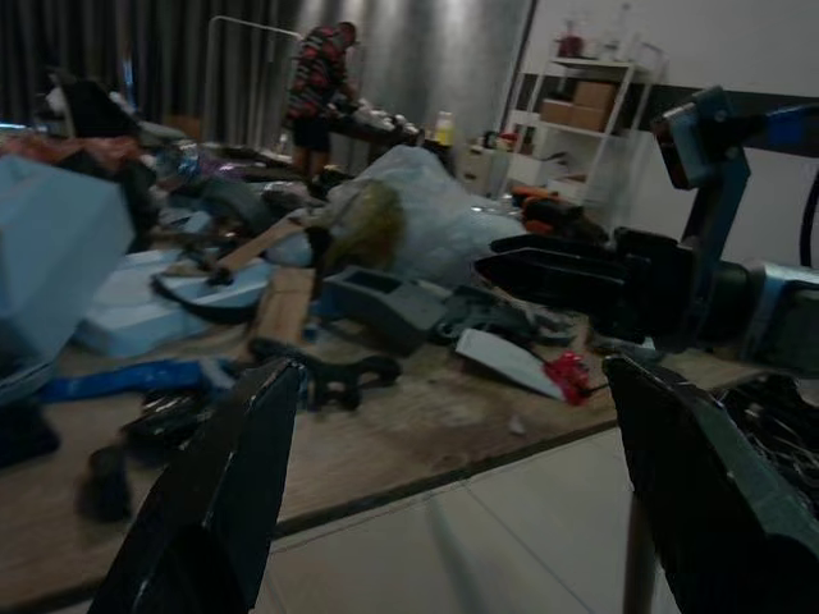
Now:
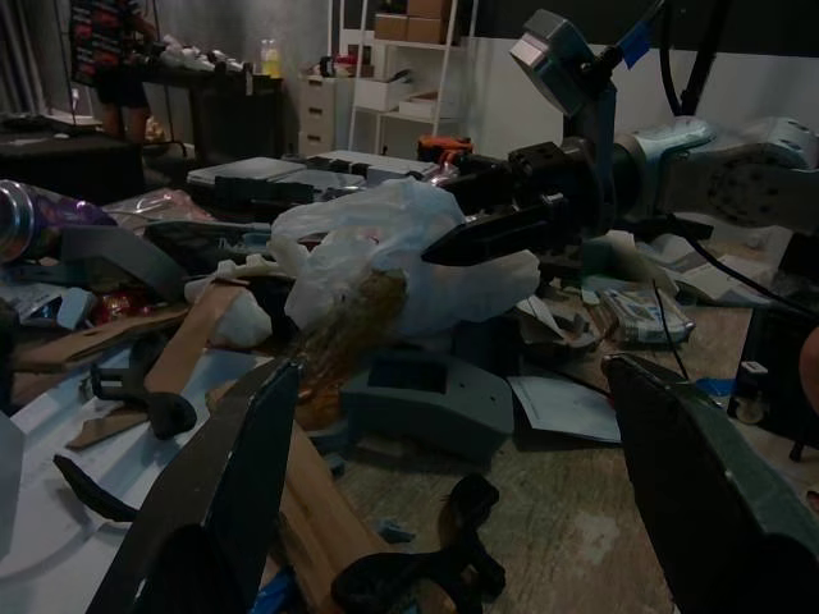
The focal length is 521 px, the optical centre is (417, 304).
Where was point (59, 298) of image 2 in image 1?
[190, 216]
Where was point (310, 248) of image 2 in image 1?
[346, 203]
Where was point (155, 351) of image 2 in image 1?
[232, 249]
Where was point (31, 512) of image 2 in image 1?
[124, 287]
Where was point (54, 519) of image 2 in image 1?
[133, 293]
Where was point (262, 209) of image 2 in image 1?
hidden
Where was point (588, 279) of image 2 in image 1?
hidden
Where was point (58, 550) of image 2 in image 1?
[128, 303]
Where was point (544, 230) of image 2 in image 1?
moved
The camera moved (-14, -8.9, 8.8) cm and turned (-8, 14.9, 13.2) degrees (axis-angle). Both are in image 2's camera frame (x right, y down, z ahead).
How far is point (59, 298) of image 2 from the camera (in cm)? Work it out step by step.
In image 1: (190, 216)
Lens distortion: small
With the camera's turn undone = (190, 216) rotated by (8, -14.9, -13.2) degrees = (-34, 201)
Shift in y = 201 - 298 = -97 px
Pixels from centre = 201 - 304 = -103 px
Depth = (focal length · move down - pixels from centre · move ahead) / shift = (521 · (-8.9) - (-103) · 8.8) / (-97) = (-4636.9 - (-906.4)) / (-97) = -3730.5 / (-97) = 38.5 cm
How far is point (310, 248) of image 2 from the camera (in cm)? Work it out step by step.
In image 1: (346, 203)
Lens distortion: small
With the camera's turn undone = (346, 203) rotated by (8, -14.9, -13.2) degrees = (161, 152)
Shift in x = 161 - 310 = -149 px
Pixels from centre = 161 - 417 = -256 px
Depth = (focal length · move right - pixels from centre · move ahead) / shift = (521 · (-14) - (-256) · 8.8) / (-149) = (-7294 - (-2252.8)) / (-149) = -5041.2 / (-149) = 33.8 cm
